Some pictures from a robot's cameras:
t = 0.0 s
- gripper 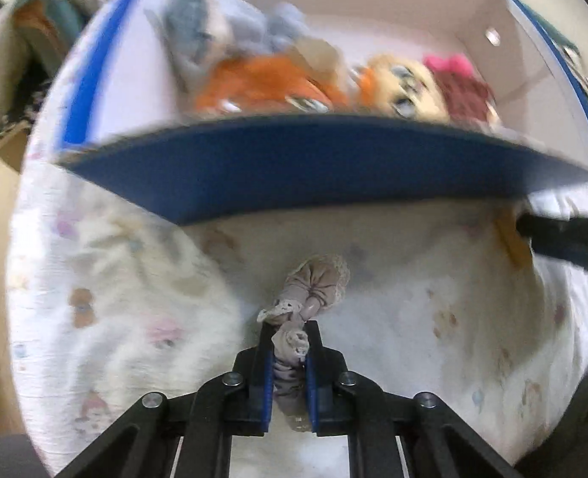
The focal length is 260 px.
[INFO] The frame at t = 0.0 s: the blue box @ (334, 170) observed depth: 9.2 cm
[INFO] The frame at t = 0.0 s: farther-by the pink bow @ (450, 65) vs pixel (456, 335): 3.0 cm
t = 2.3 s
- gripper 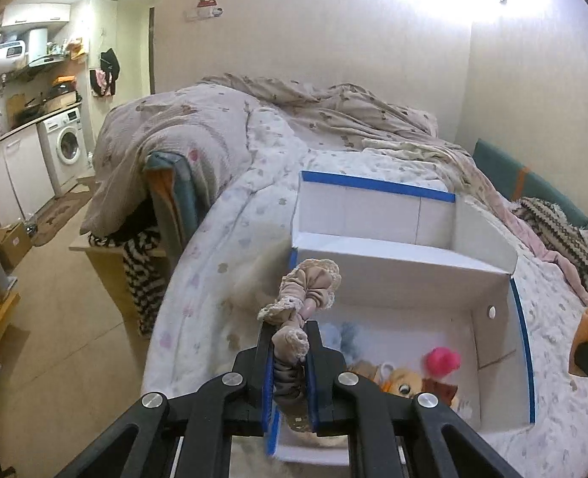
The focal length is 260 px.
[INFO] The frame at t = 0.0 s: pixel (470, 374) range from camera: 12.4 cm
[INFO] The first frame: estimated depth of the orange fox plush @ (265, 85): 12.7 cm
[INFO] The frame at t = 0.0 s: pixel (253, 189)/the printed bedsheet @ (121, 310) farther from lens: the printed bedsheet @ (121, 310)
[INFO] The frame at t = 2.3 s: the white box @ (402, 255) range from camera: 31.7 cm
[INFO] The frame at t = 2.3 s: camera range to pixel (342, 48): 129.0 cm
